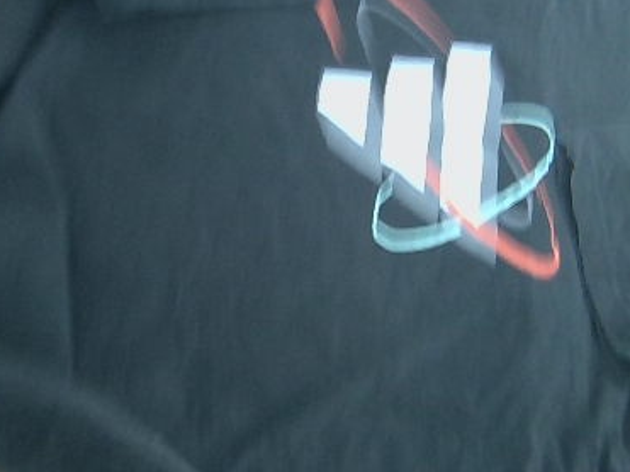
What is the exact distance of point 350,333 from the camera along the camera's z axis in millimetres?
440

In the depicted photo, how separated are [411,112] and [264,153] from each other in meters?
0.110

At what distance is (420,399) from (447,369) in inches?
1.18

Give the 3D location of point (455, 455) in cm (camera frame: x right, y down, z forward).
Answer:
(8.6, 13.5, 49.1)

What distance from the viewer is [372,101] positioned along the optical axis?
0.463 meters

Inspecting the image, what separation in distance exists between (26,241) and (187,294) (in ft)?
0.274

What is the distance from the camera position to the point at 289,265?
1.387 ft

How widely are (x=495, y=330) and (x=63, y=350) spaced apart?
0.926 feet

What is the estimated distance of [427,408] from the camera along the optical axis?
47.3cm

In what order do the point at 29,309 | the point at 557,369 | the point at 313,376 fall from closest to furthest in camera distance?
the point at 29,309 → the point at 313,376 → the point at 557,369

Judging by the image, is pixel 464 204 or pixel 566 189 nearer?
pixel 464 204

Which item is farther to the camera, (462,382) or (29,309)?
(462,382)

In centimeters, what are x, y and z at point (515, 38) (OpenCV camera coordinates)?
(13.2, -13.1, 53.6)

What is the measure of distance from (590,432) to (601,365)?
47 millimetres

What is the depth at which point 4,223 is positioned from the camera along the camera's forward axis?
0.338 meters

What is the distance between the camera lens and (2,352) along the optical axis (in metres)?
0.336

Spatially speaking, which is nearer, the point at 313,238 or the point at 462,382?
the point at 313,238

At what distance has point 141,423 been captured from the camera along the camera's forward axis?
1.213 ft

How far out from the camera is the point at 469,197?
50.9 centimetres

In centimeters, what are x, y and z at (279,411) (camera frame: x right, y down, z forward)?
(-1.9, 9.2, 41.0)

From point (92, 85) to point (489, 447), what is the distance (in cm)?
33.1

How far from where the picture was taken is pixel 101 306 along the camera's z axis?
0.363 m

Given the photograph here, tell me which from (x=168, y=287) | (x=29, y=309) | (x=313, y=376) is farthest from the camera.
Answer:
(x=313, y=376)
